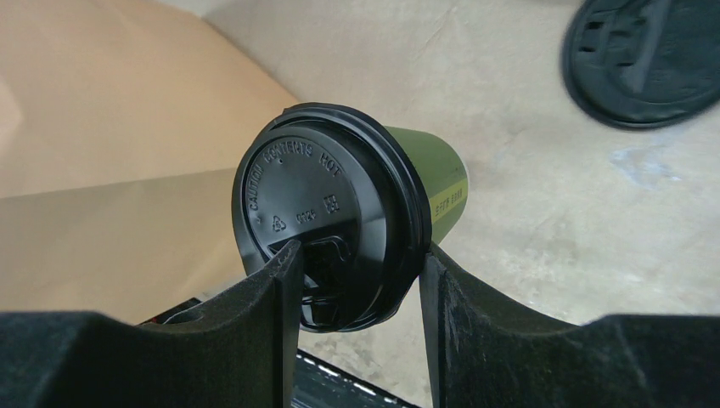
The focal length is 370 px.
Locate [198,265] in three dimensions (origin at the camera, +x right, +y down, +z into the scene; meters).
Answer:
(-0.109, 0.036, 0.236)

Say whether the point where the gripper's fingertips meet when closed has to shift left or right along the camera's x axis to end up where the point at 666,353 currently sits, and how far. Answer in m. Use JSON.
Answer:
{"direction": "right", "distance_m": 0.028}

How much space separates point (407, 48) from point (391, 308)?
202 millimetres

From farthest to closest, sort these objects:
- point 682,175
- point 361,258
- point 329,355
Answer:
point 329,355 > point 682,175 > point 361,258

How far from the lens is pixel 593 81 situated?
204 millimetres

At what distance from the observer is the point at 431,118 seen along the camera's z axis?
0.881 feet

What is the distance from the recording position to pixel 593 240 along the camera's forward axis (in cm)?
23.8

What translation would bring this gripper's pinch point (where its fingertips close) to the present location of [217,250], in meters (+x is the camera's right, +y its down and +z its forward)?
(-0.098, 0.012, 0.096)

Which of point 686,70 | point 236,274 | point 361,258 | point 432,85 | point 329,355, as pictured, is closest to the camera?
point 361,258

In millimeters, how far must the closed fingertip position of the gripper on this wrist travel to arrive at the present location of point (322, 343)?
260

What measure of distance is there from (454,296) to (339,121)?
73 millimetres

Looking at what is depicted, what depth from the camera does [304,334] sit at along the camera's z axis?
385mm

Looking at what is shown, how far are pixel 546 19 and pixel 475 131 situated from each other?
7.8 cm

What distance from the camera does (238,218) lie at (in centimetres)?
15.5

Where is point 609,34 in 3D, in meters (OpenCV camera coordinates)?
(0.130, -0.095, 0.196)

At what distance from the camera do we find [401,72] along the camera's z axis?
27.1 centimetres

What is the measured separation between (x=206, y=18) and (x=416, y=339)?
352mm

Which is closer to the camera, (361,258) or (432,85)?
(361,258)

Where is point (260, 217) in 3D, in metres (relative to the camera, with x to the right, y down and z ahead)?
(-0.043, 0.003, 0.150)

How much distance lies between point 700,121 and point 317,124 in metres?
0.212

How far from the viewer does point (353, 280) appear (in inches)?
5.03

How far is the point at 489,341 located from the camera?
0.061 metres

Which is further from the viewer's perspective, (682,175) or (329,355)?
(329,355)

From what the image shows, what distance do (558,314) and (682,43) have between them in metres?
0.176

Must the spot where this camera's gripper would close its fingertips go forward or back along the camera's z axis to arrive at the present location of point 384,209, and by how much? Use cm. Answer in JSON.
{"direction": "back", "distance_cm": 3.0}

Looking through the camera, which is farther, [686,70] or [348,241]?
[686,70]

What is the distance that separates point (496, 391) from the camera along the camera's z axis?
0.062 m
